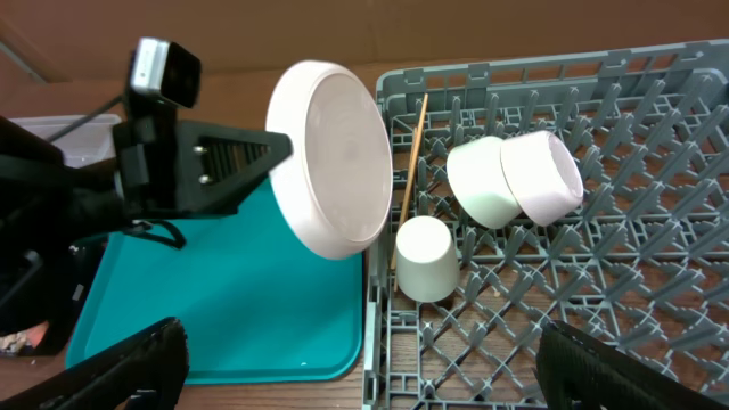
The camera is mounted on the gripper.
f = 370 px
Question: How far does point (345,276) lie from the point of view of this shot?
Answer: 50.7 centimeters

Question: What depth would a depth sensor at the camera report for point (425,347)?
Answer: 44.0 centimeters

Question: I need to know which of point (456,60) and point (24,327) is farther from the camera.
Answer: Point (456,60)

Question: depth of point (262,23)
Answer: 69.3 centimeters

